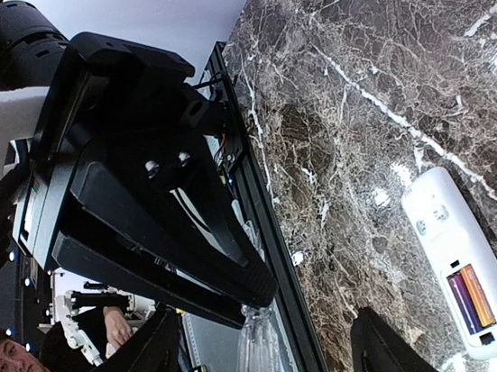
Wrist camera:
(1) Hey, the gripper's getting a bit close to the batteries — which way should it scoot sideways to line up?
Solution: right
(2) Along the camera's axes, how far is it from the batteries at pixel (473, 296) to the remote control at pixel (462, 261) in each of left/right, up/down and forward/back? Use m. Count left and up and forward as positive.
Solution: 0.005, 0.022, 0.011
